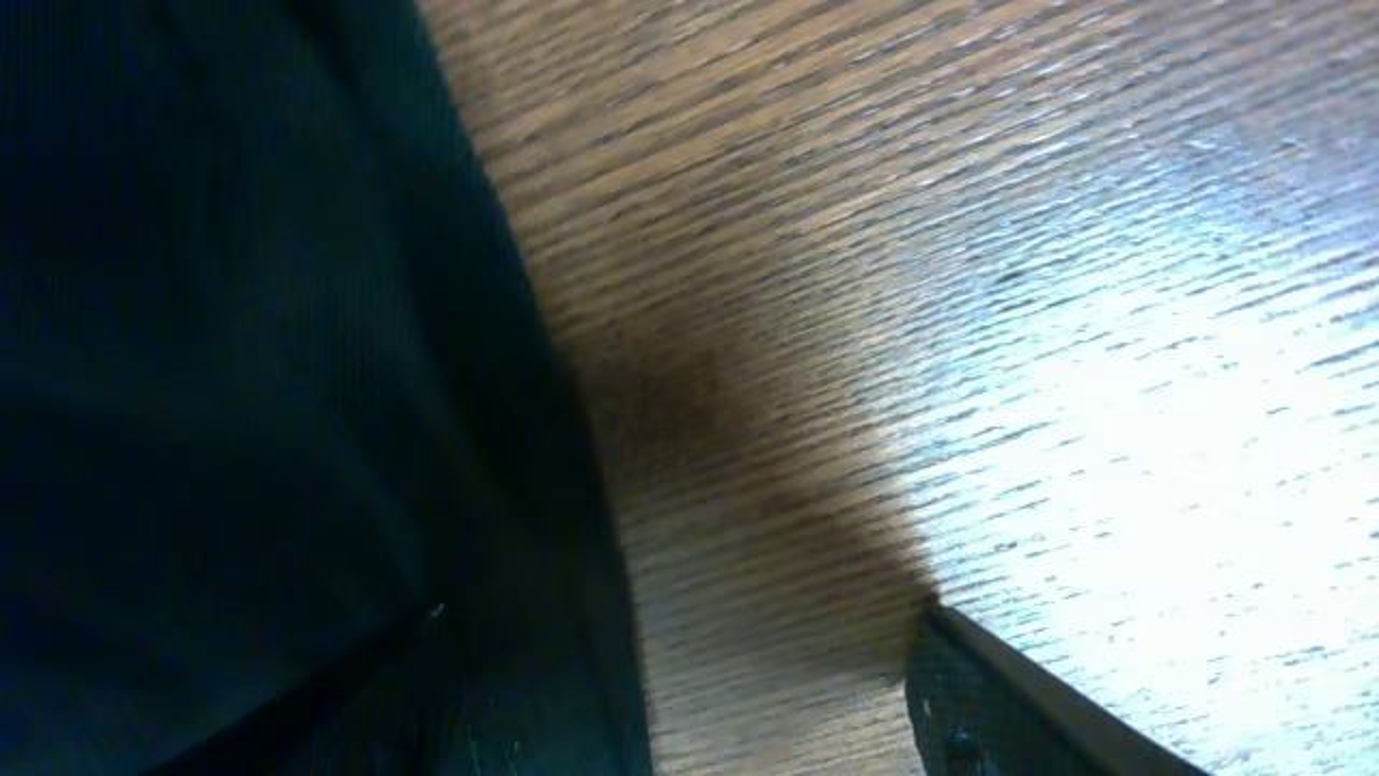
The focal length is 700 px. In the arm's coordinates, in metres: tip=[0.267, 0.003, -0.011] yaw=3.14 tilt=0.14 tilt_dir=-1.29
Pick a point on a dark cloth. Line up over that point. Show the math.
Dark cloth: at (298, 473)
Going straight down, the gripper lands at: (683, 624)
Error right in the picture ~ -0.050 m
Error up in the picture ~ 0.024 m
Picture right, in the arm's axes = (cos(yaw), sin(yaw)) = (cos(3.14), sin(3.14)) = (-1.000, 0.002)
Picture up, in the arm's axes = (-sin(yaw), cos(yaw)) = (-0.002, -1.000)
Move = error right * picture right + error up * picture up = -0.050 * (-1.000, 0.002) + 0.024 * (-0.002, -1.000) = (0.050, -0.024) m
Target = tip + move = (0.267, 0.003) + (0.050, -0.024) = (0.317, -0.021) m
Length of the move = sqrt(0.050**2 + (-0.024)**2) = 0.055 m
Lined up to begin with (within 0.02 m)? 0.055 >= 0.02, so no
